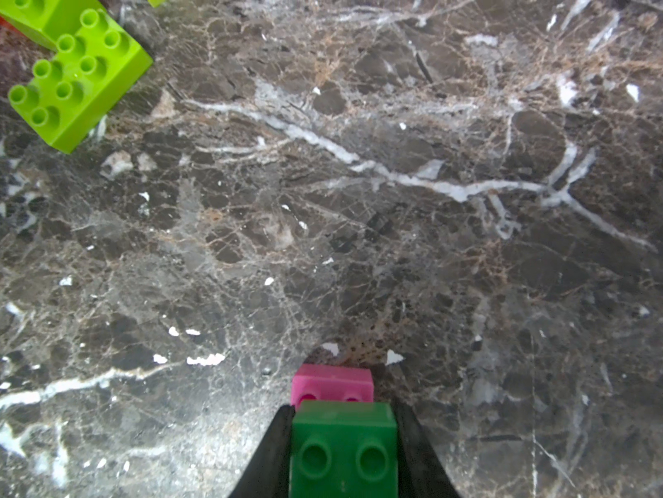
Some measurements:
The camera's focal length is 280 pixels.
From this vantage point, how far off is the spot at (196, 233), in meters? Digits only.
0.14
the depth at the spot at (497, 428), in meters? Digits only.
0.12
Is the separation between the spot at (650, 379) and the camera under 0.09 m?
No.
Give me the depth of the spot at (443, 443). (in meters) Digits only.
0.12
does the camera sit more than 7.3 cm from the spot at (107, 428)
Yes.
